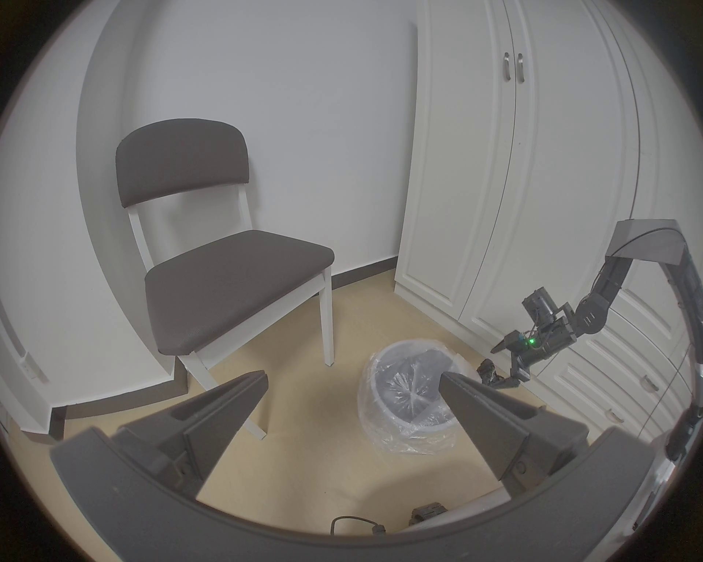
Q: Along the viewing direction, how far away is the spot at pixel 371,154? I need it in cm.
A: 80.8 cm, roughly.
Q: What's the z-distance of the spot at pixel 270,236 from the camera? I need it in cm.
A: 51.1 cm, roughly.
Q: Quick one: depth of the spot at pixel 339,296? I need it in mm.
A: Around 1022 mm.
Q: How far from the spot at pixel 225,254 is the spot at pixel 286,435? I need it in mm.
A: About 523 mm.
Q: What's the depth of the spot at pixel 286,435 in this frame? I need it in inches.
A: That's 17.1 in.
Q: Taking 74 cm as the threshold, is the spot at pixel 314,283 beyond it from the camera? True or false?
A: False
